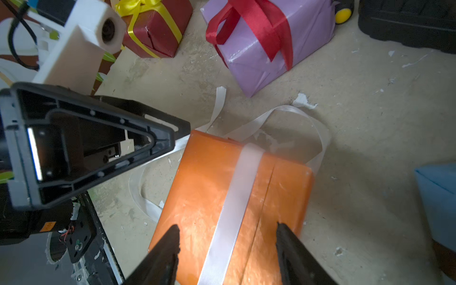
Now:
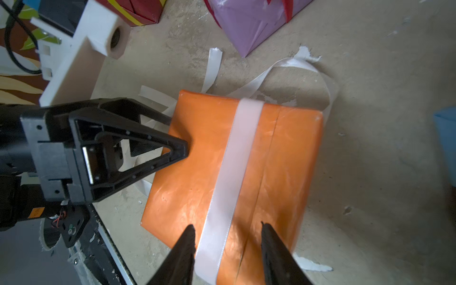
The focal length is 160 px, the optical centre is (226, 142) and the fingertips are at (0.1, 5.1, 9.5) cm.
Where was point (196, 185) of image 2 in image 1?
[200, 220]
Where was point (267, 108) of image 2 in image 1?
[265, 157]
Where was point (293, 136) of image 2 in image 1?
[286, 187]
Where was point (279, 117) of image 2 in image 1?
[275, 168]
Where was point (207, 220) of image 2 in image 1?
[208, 255]
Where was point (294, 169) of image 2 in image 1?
[286, 217]
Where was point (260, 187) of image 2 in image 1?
[256, 230]
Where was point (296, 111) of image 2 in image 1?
[289, 164]
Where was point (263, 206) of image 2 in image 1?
[259, 247]
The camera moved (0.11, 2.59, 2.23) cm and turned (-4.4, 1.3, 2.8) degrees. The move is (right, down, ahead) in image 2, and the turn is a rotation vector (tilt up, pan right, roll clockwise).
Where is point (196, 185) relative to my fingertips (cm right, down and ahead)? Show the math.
In image 1: (200, 220)
Lens distortion: small, but non-square pixels can throw off triangulation
Estimated depth ≈ 13.8 cm
Right of the camera ≈ -2.6 cm
Down from the camera ≈ 3.5 cm
From the fingertips = (right, down, depth) - fingertips = (-2.6, 3.5, 13.8) - (0.1, 5.1, 9.5) = (-2.7, -1.6, 4.3) cm
Would closing now pinch that exact spot? no
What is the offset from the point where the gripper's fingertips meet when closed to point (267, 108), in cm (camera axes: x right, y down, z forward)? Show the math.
In image 1: (265, 157)
Lens distortion: small, but non-square pixels can throw off triangulation
Estimated depth ≈ 12.4 cm
Right of the camera ≈ 3.1 cm
Down from the camera ≈ -2.4 cm
From the fingertips = (right, down, depth) - fingertips = (3.1, -2.4, 12.4) - (0.1, 5.1, 9.5) = (3.0, -7.5, 2.9) cm
Would closing now pinch that exact spot? no
